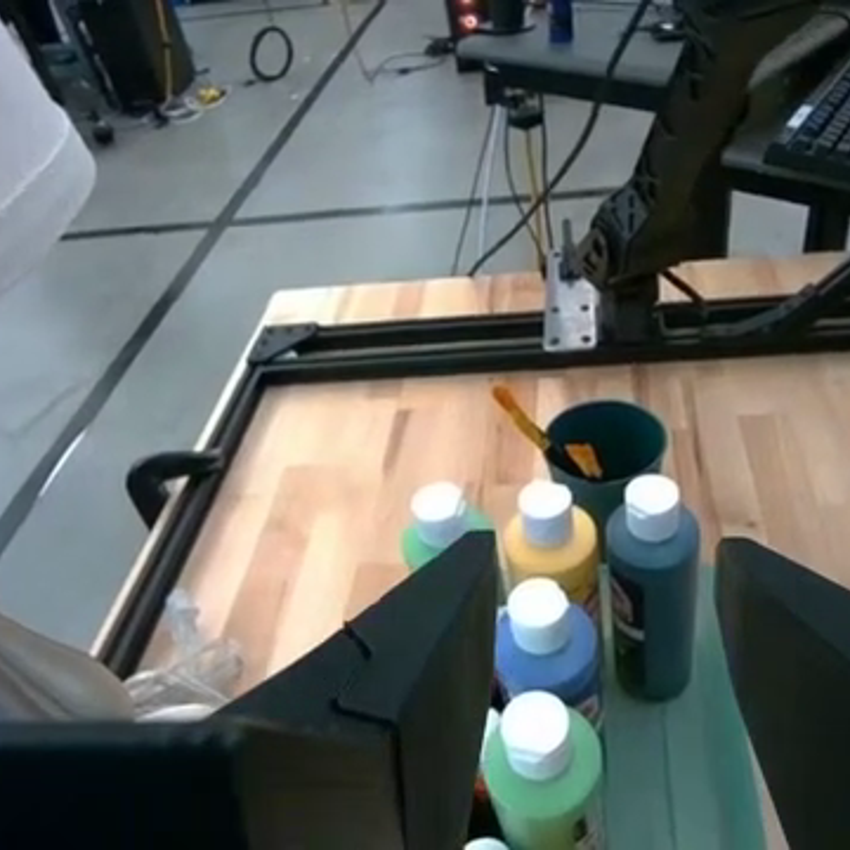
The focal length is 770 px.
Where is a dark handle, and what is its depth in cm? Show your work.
Pixel: (161, 468)
Edges: (134, 503), (195, 451)
Size in the image = √((195 − 134)² + (503 − 451)²) = 80 px
Actual size ≈ 7.1 cm
Distance from the camera = focal length × actual size ÷ size in the image = 770 × 7.1 ÷ 80 = 68.3 cm
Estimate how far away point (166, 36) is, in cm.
400.1
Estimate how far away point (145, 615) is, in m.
0.55
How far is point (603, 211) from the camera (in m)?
0.65
